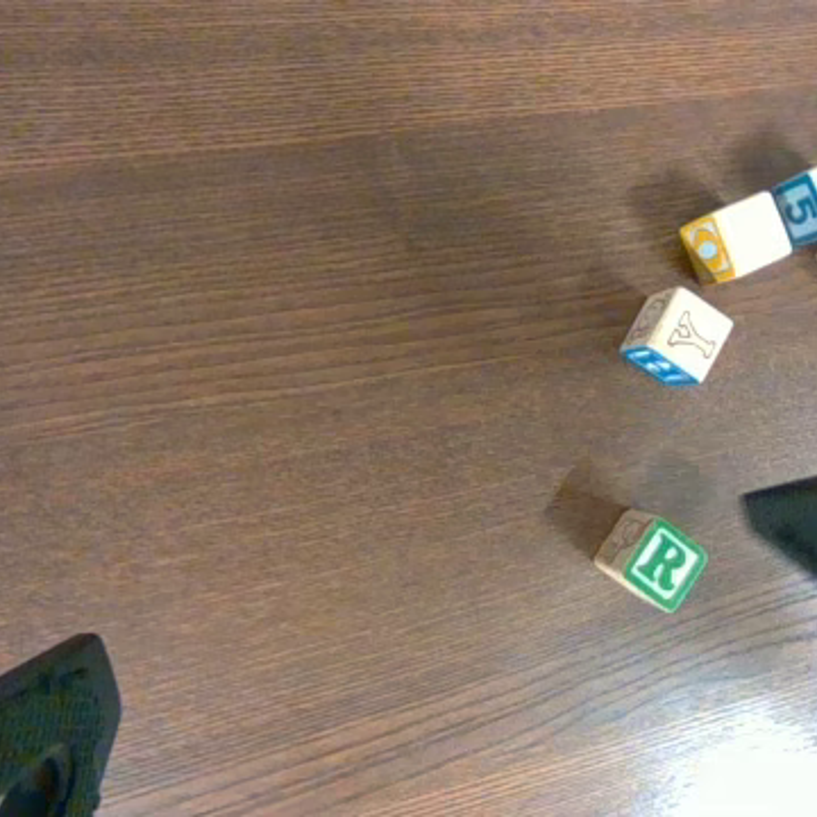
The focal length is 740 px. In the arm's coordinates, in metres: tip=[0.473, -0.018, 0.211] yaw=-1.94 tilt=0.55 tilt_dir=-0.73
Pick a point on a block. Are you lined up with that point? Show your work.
Block: pixel (679, 330)
Going straight down, the gripper lands at: (370, 516)
Error right in the picture ≈ 0.125 m
Error up in the picture ≈ 0.079 m
Picture right, in the arm's axes = (cos(yaw), sin(yaw)) = (cos(-1.94), sin(-1.94)) = (-0.361, -0.933)
Picture up, in the arm's axes = (-sin(yaw), cos(yaw)) = (0.933, -0.361)
Move = error right × picture right + error up × picture up = 0.125 × (-0.361, -0.933) + 0.079 × (0.933, -0.361) = (0.029, -0.145) m
Goal = tip + move = (0.473, -0.018) + (0.029, -0.145) = (0.502, -0.163) m
Length of the move = √(0.029² + (-0.145)²) = 0.148 m
Lined up (within 0.02 m)? 0.148 ≥ 0.02, so no
